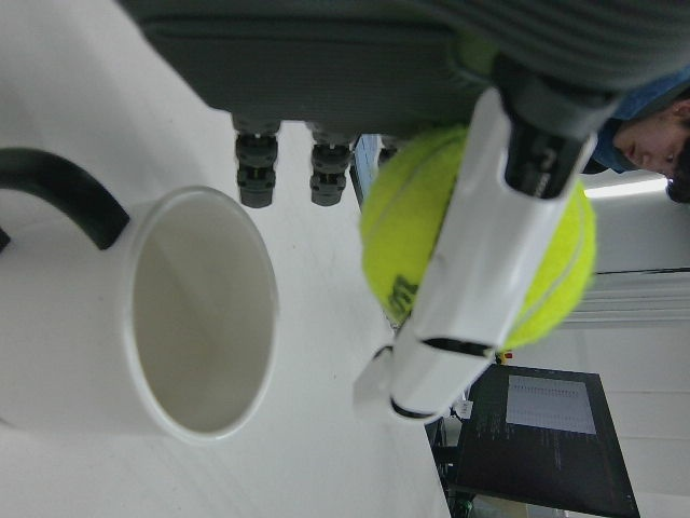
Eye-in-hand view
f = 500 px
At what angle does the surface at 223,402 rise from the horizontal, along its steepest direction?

83 degrees

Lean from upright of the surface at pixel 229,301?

0 degrees

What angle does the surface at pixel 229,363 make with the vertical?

1 degree

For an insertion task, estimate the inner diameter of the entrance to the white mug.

8.8 cm

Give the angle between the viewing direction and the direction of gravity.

69 degrees

